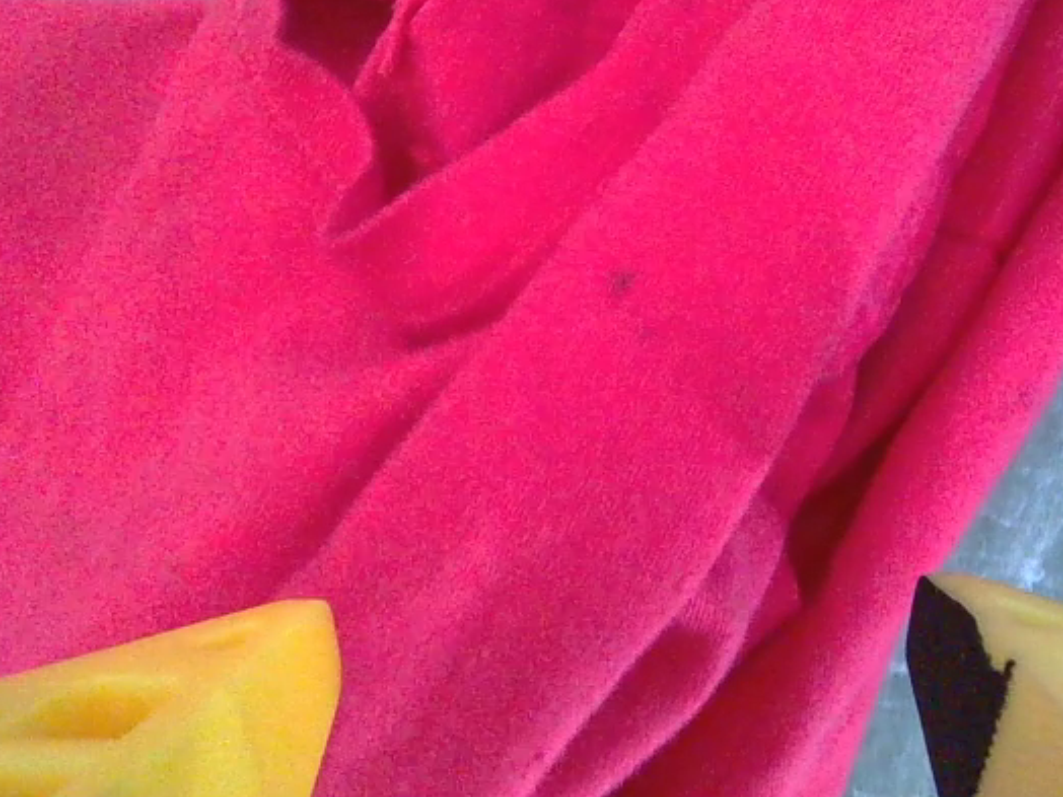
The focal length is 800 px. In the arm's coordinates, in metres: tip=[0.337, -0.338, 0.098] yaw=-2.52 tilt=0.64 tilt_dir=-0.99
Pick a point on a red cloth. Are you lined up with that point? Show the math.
Red cloth: at (571, 278)
Going straight down, the gripper lands at: (617, 604)
Offset right in the image ~ -0.005 m
Offset up in the image ~ 0.043 m
Image right, in the arm's axes = (cos(yaw), sin(yaw)) = (cos(-2.52), sin(-2.52)) = (-0.813, -0.582)
Image up, in the arm's axes = (-sin(yaw), cos(yaw)) = (0.582, -0.813)
Move = offset right * image right + offset up * image up = -0.005 * (-0.813, -0.582) + 0.043 * (0.582, -0.813) = (0.029, -0.032) m
Target = tip + move = (0.337, -0.338) + (0.029, -0.032) = (0.366, -0.370) m
Length of the move = sqrt(0.029**2 + (-0.032)**2) = 0.043 m
Lined up (within 0.02 m)? 0.043 >= 0.02, so no
